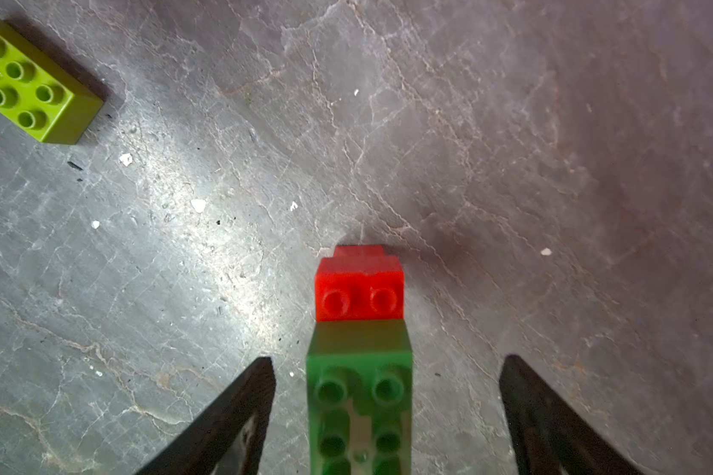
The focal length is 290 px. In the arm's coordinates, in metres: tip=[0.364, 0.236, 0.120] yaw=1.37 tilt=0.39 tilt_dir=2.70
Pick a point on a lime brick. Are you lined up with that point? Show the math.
Lime brick: at (358, 358)
Spot straight below the gripper: (385, 377)
Gap right in the image ~ -0.010 m
Gap up in the image ~ 0.012 m
Image right, in the arm's axes = (cos(yaw), sin(yaw)) = (cos(1.37), sin(1.37)) = (0.199, 0.980)
Image up, in the arm's axes = (-sin(yaw), cos(yaw)) = (-0.980, 0.199)
Move = gap right * image right + gap up * image up = -0.010 * (0.199, 0.980) + 0.012 * (-0.980, 0.199) = (-0.014, -0.007) m
New position = tip + move = (0.364, 0.236) + (-0.014, -0.007) = (0.350, 0.229) m
Distance to move = sqrt((-0.014)**2 + (-0.007)**2) = 0.016 m
Lined up (within 0.02 m)? 0.016 < 0.02, so yes
